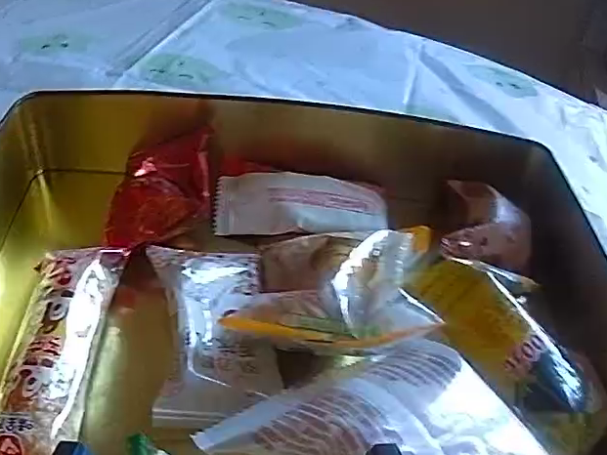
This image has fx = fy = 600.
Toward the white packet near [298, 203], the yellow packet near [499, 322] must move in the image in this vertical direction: up.
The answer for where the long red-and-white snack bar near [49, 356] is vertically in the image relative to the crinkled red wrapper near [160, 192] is down.
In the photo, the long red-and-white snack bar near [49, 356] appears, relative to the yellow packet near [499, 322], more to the left.
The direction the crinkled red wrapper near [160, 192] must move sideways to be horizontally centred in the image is right.
